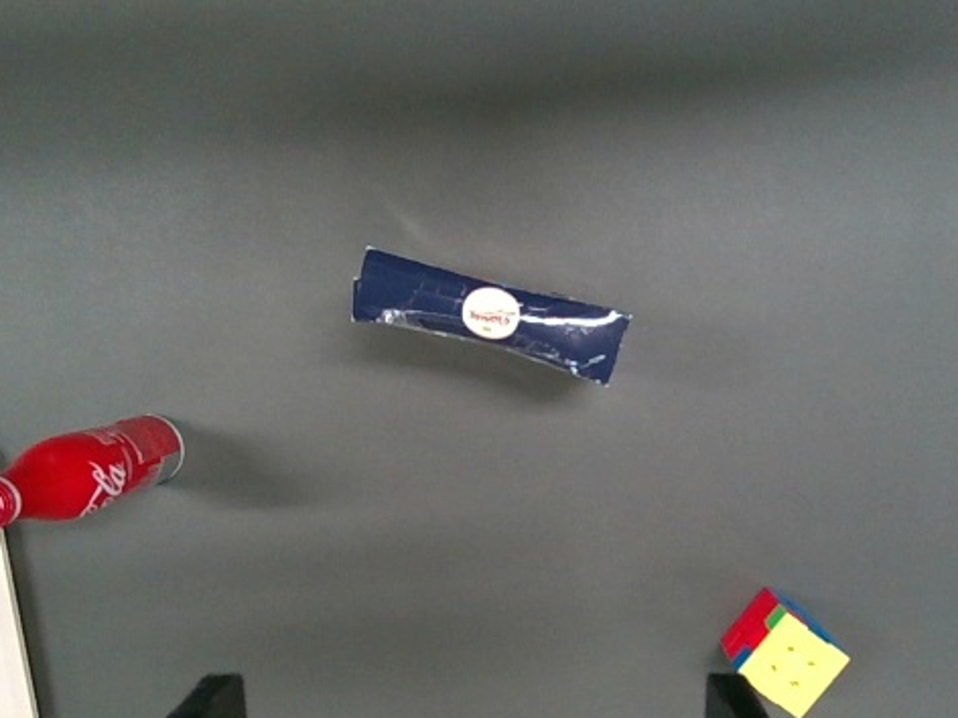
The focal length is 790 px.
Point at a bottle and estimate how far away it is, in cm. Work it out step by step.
Pixel: (67, 475)
Endpoints: (51, 439), (77, 516)
Span in the image = sqrt((77 - 51)^2 + (516 - 439)^2) = 81 px
True span ≈ 4.9 cm
Distance = focal length * true span / span in the image = 790 * 4.9 / 81 = 47.8 cm
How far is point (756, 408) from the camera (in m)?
0.574
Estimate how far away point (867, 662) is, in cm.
59.6
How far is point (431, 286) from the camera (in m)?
0.442
